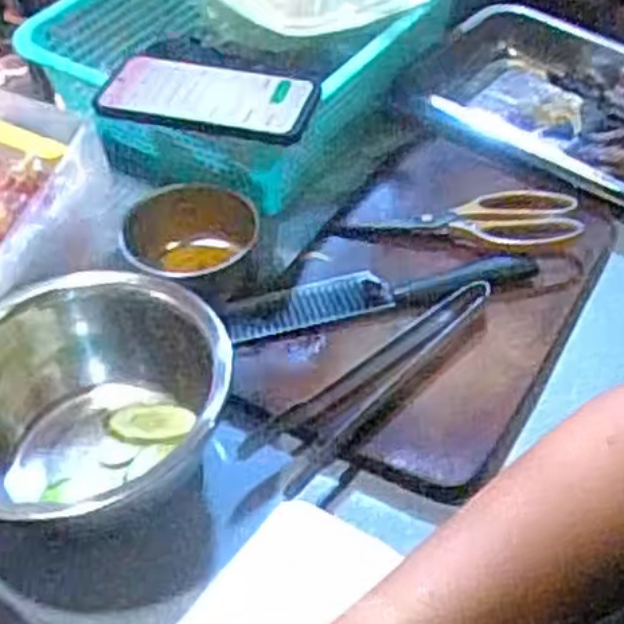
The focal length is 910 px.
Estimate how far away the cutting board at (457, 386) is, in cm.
73.3
